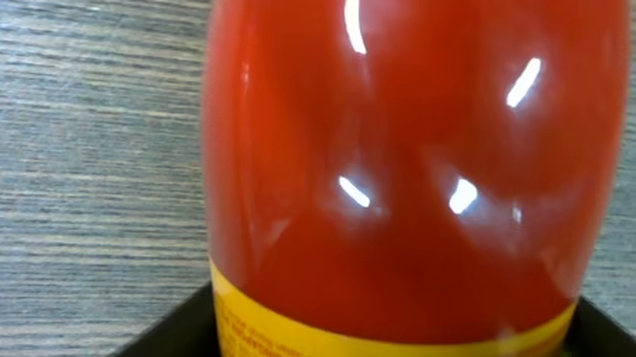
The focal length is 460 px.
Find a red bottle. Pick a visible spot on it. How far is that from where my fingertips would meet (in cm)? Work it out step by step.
Where the fingertips would meet: pixel (387, 288), depth ≈ 9.5 cm
Red bottle: pixel (418, 60), depth ≈ 8.9 cm
Forward = object depth − fingertip depth = 8.9 − 9.5 = -0.6 cm
Right of the fingertips ≈ 0.6 cm
Down from the fingertips ≈ -4.7 cm
Total distance = √(forward² + right² + down²) = √((-0.6)² + 0.6² + (-4.7)²) = 4.8 cm
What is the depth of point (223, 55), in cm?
9.5
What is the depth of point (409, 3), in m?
0.09
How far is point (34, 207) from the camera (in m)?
0.10
